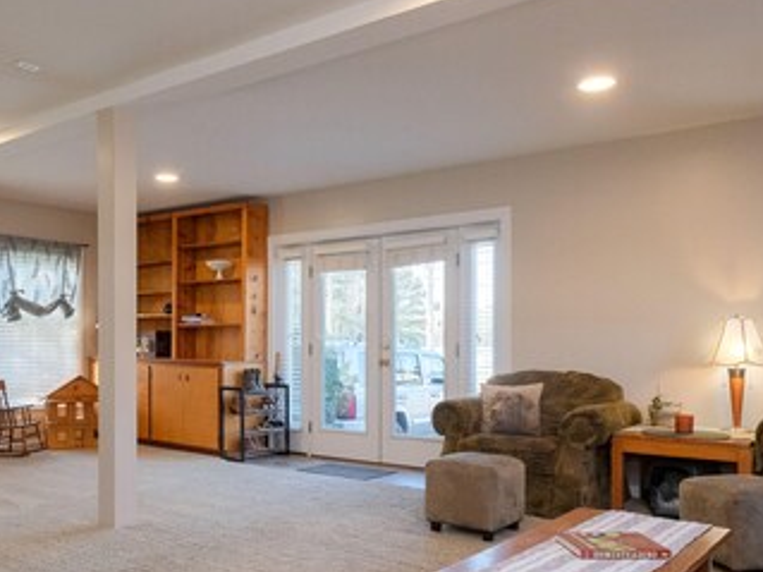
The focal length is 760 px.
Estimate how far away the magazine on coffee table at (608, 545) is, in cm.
262.5
